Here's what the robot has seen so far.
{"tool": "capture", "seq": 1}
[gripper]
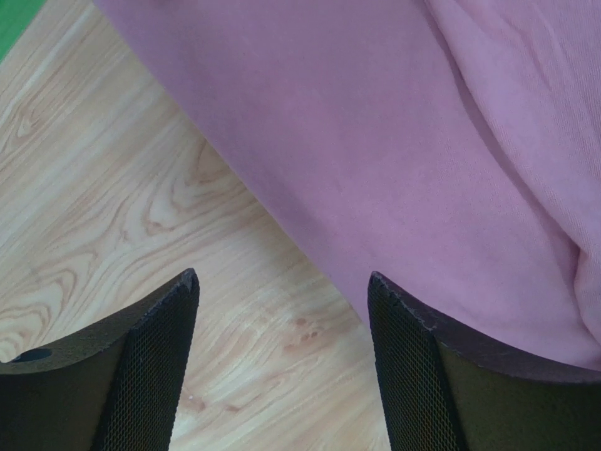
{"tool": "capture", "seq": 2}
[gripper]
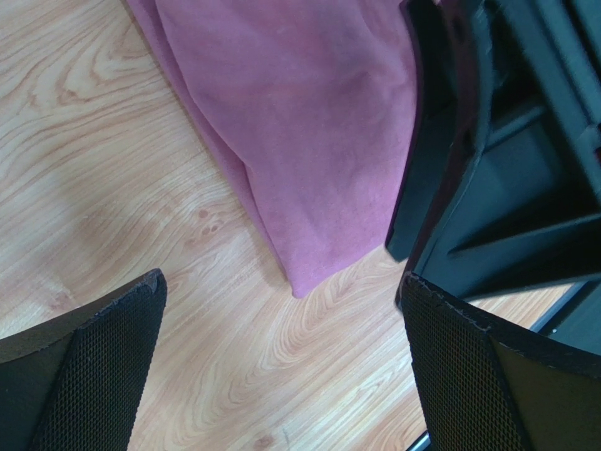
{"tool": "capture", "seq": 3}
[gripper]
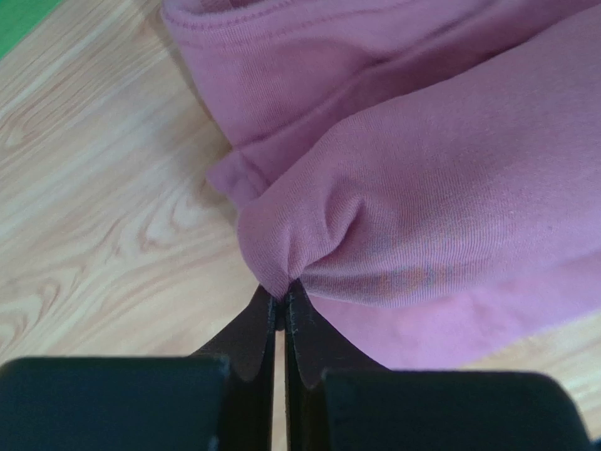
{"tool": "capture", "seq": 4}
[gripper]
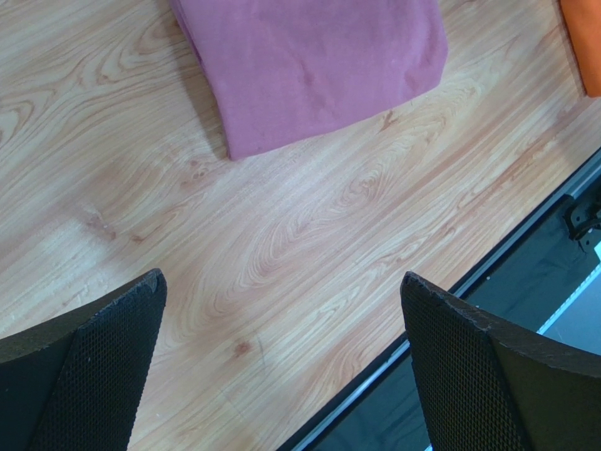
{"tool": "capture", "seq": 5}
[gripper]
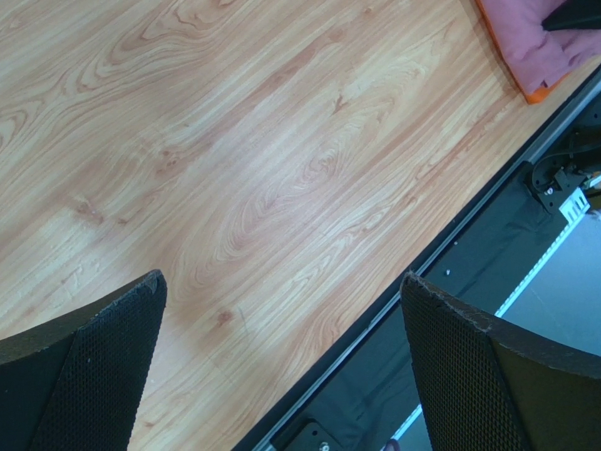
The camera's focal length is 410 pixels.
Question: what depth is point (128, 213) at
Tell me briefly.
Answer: Point (128, 213) has a depth from the camera of 0.384 m.

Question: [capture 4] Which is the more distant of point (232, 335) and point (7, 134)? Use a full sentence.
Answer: Of point (232, 335) and point (7, 134), the one farther from the camera is point (232, 335).

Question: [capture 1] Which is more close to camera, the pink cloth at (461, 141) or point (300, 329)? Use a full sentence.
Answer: Checking the pink cloth at (461, 141) against point (300, 329), the one with less depth is the pink cloth at (461, 141).

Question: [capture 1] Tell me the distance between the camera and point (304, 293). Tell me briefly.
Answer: From the lens, point (304, 293) is about 0.216 m away.

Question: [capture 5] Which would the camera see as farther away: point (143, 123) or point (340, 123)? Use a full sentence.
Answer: Comparing point (340, 123) and point (143, 123), the more distant object is point (340, 123).

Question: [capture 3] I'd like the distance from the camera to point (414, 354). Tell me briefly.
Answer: Measured from the camera, point (414, 354) is 0.216 m away.

